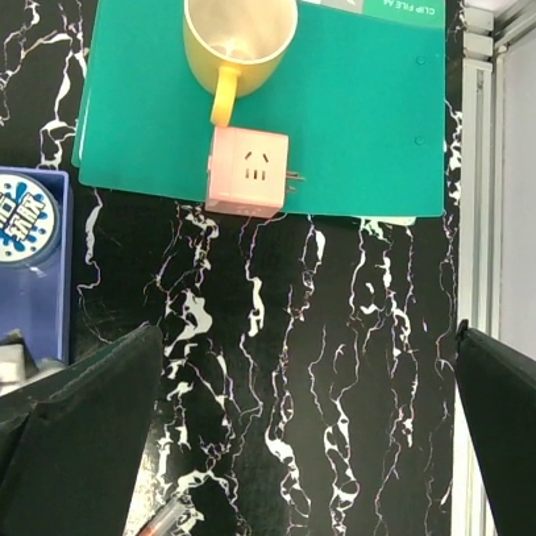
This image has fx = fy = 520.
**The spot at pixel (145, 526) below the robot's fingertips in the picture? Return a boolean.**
true

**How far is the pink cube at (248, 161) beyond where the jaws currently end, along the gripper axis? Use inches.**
9.7in

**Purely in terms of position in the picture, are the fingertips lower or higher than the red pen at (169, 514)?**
higher

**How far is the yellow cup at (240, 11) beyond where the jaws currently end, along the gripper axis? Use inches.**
13.8in

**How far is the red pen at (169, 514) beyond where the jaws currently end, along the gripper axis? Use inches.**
1.6in

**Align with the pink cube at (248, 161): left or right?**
left

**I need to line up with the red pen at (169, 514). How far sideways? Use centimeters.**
left by 11.5cm

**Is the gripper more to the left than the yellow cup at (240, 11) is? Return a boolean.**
false

